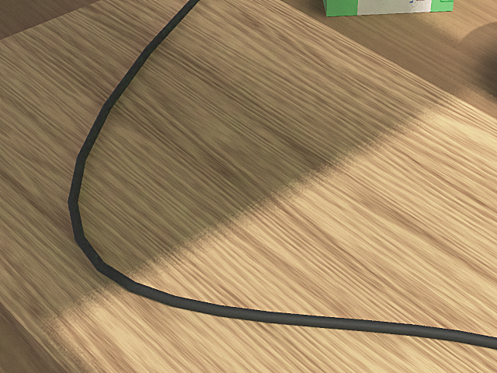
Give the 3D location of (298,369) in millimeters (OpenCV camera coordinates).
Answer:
(18, 67, 400)

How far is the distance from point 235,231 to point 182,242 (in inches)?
0.91

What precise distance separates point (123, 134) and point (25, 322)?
4.90 inches

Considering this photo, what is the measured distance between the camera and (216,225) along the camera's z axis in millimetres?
463

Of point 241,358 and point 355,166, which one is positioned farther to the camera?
point 355,166

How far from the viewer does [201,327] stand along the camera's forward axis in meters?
0.42

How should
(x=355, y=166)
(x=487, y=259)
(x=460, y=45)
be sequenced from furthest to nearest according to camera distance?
(x=460, y=45) > (x=355, y=166) > (x=487, y=259)

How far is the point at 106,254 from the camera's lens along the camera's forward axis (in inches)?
17.72

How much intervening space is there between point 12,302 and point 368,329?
0.455 feet

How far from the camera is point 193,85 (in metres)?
0.55

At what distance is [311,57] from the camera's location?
22.30 inches

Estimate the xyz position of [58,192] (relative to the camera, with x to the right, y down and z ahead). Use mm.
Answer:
(-83, 3, 482)

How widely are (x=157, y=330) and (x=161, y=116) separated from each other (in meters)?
0.14

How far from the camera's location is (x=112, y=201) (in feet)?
1.56

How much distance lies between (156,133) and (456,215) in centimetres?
14.5

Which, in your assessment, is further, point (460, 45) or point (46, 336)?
point (460, 45)

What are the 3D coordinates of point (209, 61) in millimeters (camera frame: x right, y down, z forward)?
(-20, -64, 565)

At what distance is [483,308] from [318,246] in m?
0.07

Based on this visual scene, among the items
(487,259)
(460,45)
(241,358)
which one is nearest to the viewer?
(241,358)

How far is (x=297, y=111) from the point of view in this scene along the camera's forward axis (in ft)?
1.73

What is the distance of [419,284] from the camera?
0.43 meters

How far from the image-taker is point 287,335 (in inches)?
16.26

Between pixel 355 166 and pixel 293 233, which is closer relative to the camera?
pixel 293 233
